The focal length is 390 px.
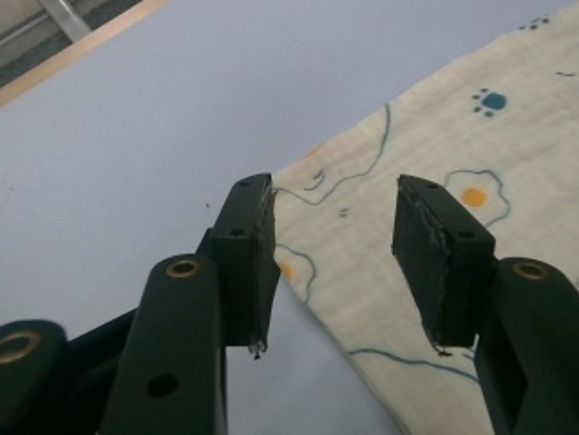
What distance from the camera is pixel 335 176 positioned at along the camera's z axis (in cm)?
17.5

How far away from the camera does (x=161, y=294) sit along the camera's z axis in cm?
6.9

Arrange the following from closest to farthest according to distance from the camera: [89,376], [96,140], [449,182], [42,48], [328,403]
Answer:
[89,376], [328,403], [449,182], [96,140], [42,48]

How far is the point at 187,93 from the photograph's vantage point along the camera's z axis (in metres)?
0.206

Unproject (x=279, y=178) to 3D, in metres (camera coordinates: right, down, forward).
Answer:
(-0.004, -0.018, 0.178)

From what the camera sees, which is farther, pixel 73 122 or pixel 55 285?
pixel 73 122

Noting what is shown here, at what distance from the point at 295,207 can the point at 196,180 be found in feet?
0.162

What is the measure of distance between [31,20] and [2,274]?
4.538ft

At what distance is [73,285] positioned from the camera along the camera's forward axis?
0.171 meters

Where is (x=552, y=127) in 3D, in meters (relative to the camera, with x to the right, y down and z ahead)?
(0.120, -0.041, 0.171)

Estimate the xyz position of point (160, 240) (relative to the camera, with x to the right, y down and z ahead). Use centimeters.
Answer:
(-5.6, 1.0, 17.4)

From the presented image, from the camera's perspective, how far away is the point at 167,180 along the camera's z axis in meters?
0.187

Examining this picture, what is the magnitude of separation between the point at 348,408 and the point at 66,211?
152 millimetres

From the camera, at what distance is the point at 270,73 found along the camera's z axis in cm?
20.4

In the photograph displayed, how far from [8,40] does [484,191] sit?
147.2 centimetres

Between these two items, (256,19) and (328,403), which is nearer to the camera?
(328,403)

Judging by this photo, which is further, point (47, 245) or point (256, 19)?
point (256, 19)

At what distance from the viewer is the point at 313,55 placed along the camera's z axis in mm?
205

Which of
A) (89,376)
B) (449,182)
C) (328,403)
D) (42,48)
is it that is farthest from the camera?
(42,48)

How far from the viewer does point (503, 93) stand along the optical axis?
0.181 m

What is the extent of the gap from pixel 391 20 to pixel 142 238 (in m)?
0.170

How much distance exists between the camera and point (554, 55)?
0.609 feet

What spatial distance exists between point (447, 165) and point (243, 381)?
12.3cm
